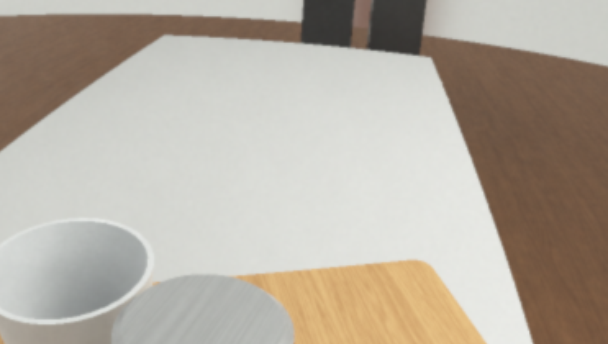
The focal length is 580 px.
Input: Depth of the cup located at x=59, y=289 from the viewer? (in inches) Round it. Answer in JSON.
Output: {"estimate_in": 12}
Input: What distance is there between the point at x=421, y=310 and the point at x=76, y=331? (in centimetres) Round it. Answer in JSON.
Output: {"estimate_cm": 25}
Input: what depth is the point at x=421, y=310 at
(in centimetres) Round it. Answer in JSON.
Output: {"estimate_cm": 40}
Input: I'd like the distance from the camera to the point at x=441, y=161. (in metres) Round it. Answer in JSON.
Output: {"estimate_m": 0.65}
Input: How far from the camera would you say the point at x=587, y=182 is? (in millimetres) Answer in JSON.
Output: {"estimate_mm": 2179}
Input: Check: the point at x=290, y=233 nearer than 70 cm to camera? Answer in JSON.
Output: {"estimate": true}
